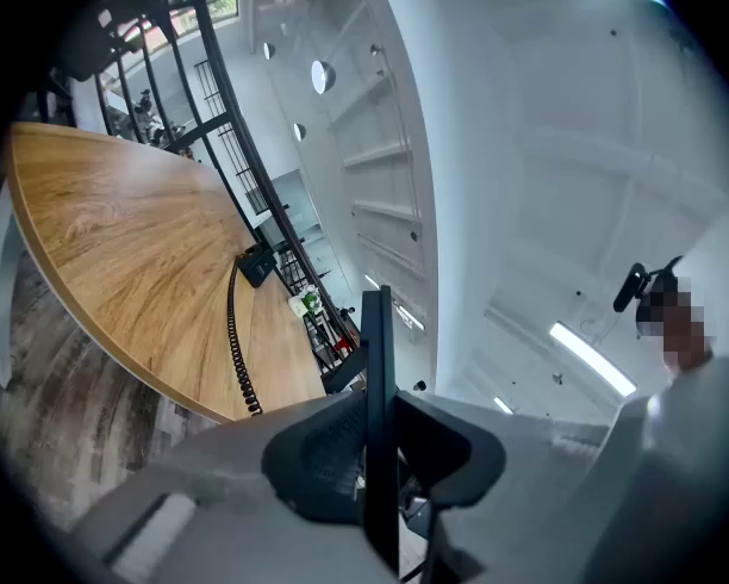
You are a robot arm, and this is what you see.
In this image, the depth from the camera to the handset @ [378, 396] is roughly 10 centimeters.
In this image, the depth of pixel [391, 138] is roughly 287 centimeters.
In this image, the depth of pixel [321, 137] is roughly 399 centimeters.
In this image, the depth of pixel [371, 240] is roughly 531 centimeters.
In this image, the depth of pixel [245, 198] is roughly 398 centimeters.
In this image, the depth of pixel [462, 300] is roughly 245 centimeters.
